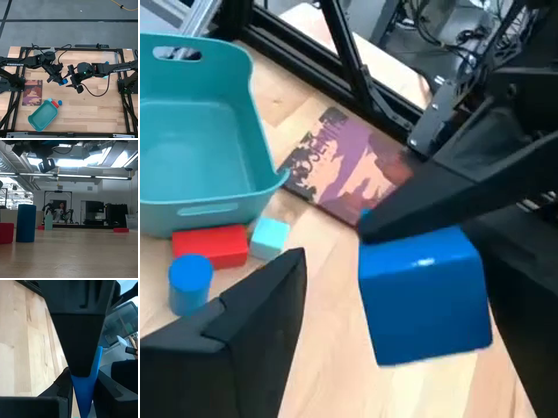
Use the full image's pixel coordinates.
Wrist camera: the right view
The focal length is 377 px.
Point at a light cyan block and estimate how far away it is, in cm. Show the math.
Location: (268, 236)
Endpoints: (251, 234), (284, 243)
Size in the image = sqrt((284 - 251)^2 + (243 - 234)^2) = 34 px
Physical size ≈ 3.0 cm
Depth = focal length * physical size / size in the image = 377 * 3.0 / 34 = 33.3 cm
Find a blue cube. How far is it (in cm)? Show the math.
Location: (427, 295)
Endpoints: (364, 307), (485, 284)
Size in the image = sqrt((485 - 364)^2 + (307 - 284)^2) = 123 px
Physical size ≈ 3.0 cm
Depth = focal length * physical size / size in the image = 377 * 3.0 / 123 = 9.2 cm
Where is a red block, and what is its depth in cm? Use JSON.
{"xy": [210, 243], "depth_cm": 32.3}
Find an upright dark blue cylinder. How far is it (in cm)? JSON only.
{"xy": [190, 279], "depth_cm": 28.2}
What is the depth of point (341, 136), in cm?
48.7
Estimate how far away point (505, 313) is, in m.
0.090
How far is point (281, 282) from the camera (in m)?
0.086
